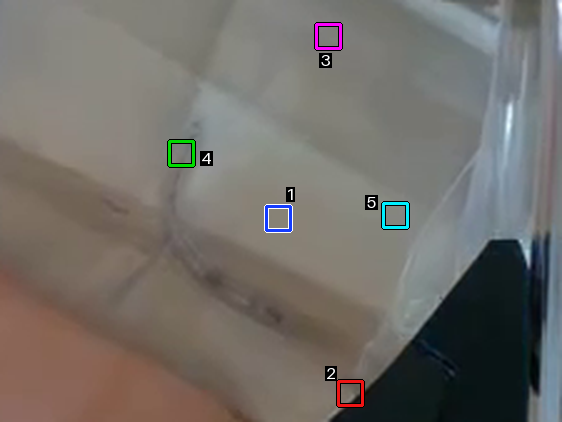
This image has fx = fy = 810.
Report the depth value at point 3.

about 6.3 inches

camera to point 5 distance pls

about 6.9 inches

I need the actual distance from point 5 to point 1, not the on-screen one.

about 1.1 inches

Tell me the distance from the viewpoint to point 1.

about 7.4 inches

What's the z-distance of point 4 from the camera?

about 7.5 inches

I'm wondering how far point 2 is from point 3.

about 3.7 inches

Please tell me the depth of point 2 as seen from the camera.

about 8.2 inches

